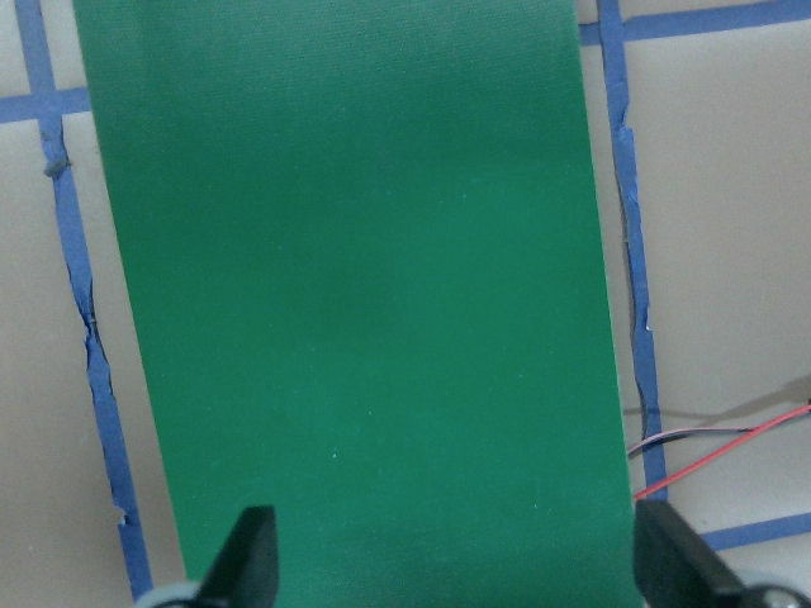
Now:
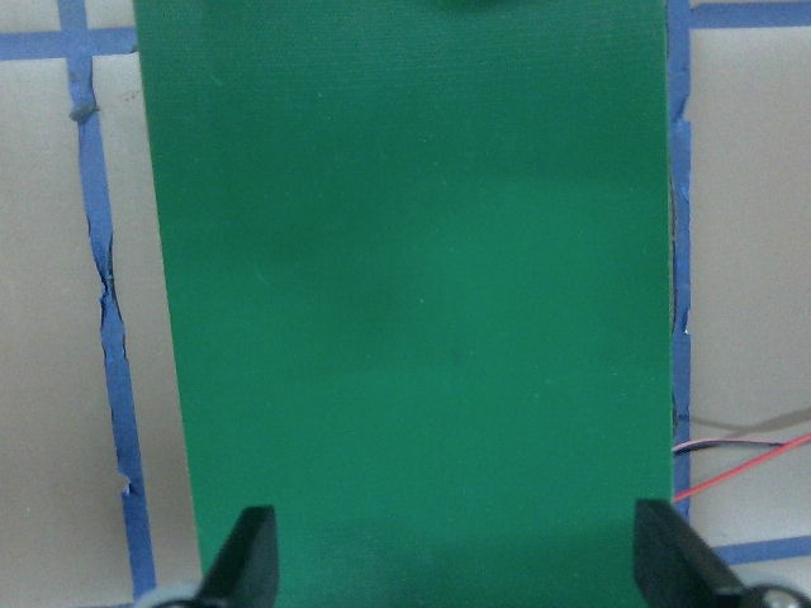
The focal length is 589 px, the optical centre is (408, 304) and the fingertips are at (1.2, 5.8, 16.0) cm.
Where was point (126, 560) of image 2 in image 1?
[127, 591]
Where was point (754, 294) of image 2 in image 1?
[711, 288]
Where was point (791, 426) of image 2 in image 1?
[757, 411]
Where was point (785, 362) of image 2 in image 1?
[746, 351]
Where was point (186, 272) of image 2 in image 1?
[151, 294]
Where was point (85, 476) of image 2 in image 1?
[81, 512]
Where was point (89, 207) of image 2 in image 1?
[68, 256]
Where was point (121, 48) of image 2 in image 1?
[87, 106]
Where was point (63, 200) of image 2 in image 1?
[44, 252]
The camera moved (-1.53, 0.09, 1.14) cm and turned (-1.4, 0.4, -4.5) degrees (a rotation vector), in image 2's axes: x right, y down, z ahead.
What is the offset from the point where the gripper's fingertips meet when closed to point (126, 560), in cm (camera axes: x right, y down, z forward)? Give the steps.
Match in image 1: (127, 591)
Lens distortion: small
Corrected for the turn = (127, 591) rotated by (1.4, -0.4, 4.5) degrees = (104, 552)
Parallax in x = 104 − 126 = -22 px
Pixels from centre = 104 − 408 = -304 px
Depth = (focal length × move right − pixels from centre × move ahead) / parallax = (589 × (-1.53) − (-304) × 1.14) / (-22) = (-901.17 − (-346.56)) / (-22) = -554.61 / (-22) = 25.2 cm
Right of the camera = (x − centre x) × depth / focal length = (126 − 408) × 25.2 / 589 = -12.1 cm
Down from the camera = (y − centre y) × depth / focal length = (560 − 304) × 25.2 / 589 = 11.0 cm
From the fingertips = (right, down, depth) − fingertips = (-12.1, 11.0, 25.2) − (1.2, 5.8, 16.0) = (-13.3, 5.2, 9.2) cm
Between the fingers? no
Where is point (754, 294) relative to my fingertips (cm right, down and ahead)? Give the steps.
Match in image 1: (711, 288)
Lens distortion: small
Corrected for the turn = (711, 288) rotated by (1.4, -0.4, 4.5) degrees = (707, 297)
Parallax in x = 707 − 754 = -47 px
Pixels from centre = 707 − 408 = 299 px
Depth = (focal length × move right − pixels from centre × move ahead) / parallax = (589 × (-1.53) − 299 × 1.14) / (-47) = (-901.17 − 340.86) / (-47) = -1242.03 / (-47) = 26.4 cm
Right of the camera = (x − centre x) × depth / focal length = (754 − 408) × 26.4 / 589 = 15.5 cm
Down from the camera = (y − centre y) × depth / focal length = (294 − 304) × 26.4 / 589 = -0.4 cm
From the fingertips = (right, down, depth) − fingertips = (15.5, -0.4, 26.4) − (1.2, 5.8, 16.0) = (14.3, -6.2, 10.4) cm
Between the fingers? no
